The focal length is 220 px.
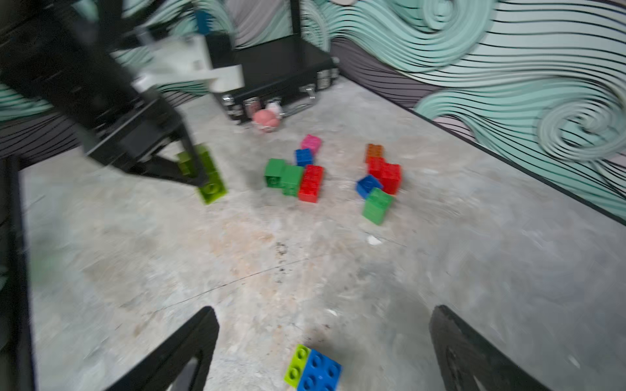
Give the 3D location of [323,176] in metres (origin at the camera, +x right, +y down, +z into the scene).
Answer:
(0.009, -0.029, 0.412)

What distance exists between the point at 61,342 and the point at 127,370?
9.4 cm

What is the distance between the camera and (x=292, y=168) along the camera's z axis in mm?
381

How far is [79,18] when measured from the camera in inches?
5.53

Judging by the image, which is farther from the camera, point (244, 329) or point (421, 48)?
point (421, 48)

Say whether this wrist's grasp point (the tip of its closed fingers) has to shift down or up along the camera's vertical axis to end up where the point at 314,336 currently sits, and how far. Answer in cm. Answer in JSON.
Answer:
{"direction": "down", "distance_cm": 10.9}

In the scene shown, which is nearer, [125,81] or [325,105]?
[125,81]

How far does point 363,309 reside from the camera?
0.923 ft

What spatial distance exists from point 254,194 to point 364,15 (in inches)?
19.94

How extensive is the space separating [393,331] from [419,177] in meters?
0.254

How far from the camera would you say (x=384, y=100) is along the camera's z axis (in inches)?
22.32

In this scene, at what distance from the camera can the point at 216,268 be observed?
310mm

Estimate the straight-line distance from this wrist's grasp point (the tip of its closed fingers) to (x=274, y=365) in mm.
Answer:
206

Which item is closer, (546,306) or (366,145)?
(546,306)

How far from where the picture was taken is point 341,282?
0.984 feet

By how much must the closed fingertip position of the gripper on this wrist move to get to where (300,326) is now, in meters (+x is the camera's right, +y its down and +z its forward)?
(-0.023, 0.102, 0.174)

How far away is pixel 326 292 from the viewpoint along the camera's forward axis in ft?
0.961

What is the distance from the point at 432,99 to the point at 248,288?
1.789 feet

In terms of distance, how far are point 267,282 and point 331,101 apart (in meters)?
0.435

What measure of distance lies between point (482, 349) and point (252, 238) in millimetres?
310

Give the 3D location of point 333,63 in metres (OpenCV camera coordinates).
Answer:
(0.038, -0.311, 0.564)

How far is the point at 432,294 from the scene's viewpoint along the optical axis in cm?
29.3

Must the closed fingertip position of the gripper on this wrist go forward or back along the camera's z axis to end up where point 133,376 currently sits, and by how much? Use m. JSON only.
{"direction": "back", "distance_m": 0.034}

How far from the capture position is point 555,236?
0.345 metres

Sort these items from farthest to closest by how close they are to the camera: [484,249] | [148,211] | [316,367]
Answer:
[148,211] > [484,249] > [316,367]

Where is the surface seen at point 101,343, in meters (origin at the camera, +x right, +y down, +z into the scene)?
(-0.257, 0.166, 0.260)

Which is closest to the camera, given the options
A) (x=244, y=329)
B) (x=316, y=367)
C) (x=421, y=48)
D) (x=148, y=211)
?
(x=316, y=367)
